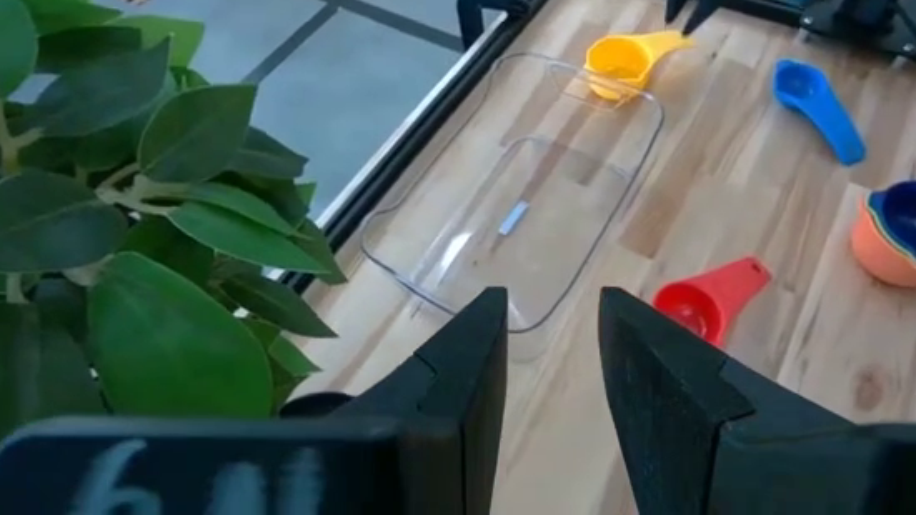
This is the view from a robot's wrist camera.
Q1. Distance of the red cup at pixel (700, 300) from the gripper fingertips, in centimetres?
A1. Distance is 39.0 centimetres.

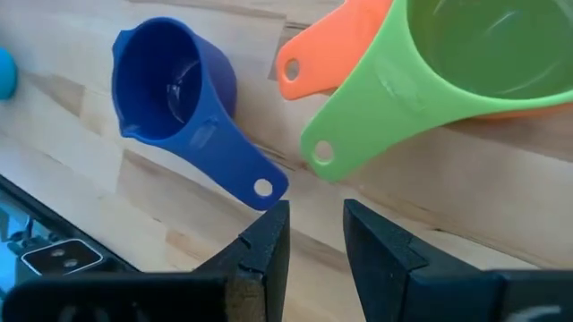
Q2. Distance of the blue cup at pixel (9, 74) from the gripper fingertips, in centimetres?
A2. Distance is 39.0 centimetres.

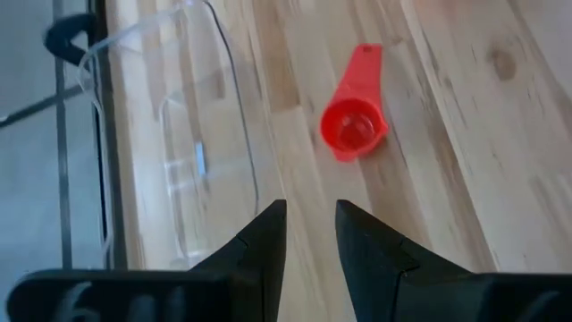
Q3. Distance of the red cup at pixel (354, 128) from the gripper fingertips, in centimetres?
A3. Distance is 20.9 centimetres.

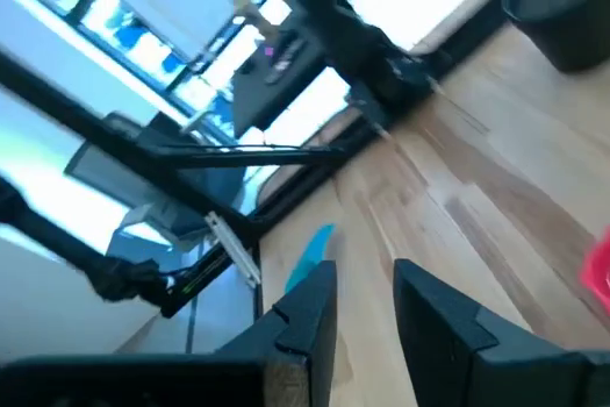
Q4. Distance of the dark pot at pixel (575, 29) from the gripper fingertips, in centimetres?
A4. Distance is 40.6 centimetres.

